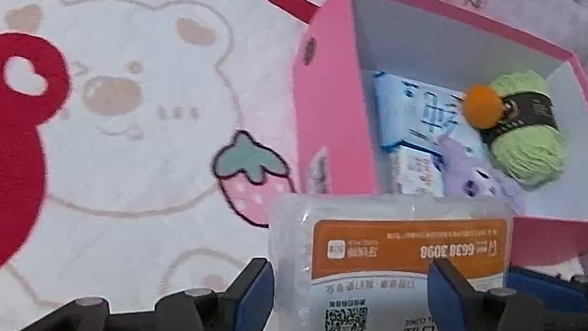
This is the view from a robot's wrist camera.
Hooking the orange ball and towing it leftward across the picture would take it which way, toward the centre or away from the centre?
toward the centre
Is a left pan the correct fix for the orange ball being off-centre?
no
